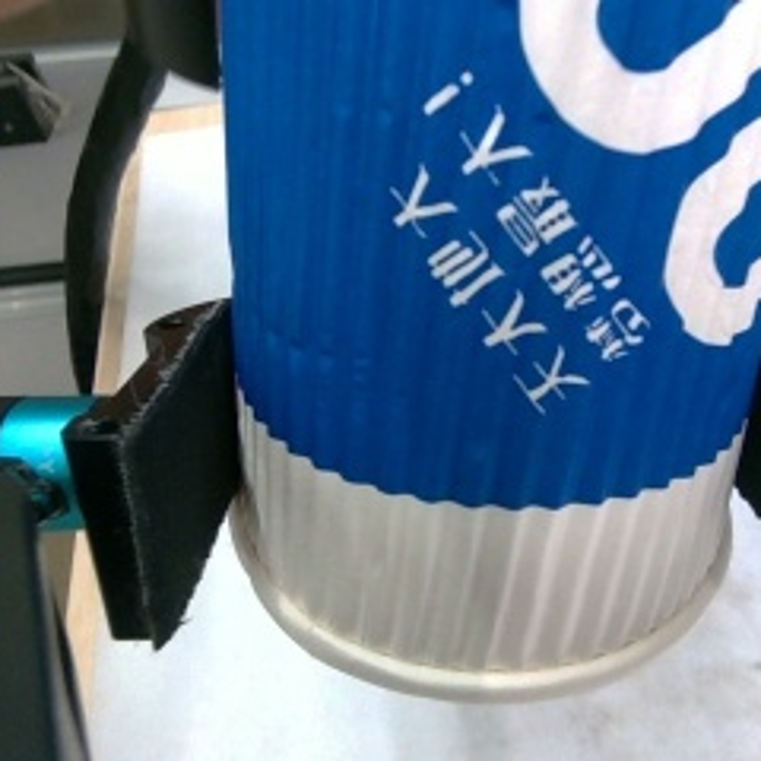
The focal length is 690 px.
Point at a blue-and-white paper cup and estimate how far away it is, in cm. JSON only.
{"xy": [515, 166], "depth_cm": 6.4}
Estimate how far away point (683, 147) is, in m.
0.065
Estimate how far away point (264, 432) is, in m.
0.088
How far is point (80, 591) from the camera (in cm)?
23.2
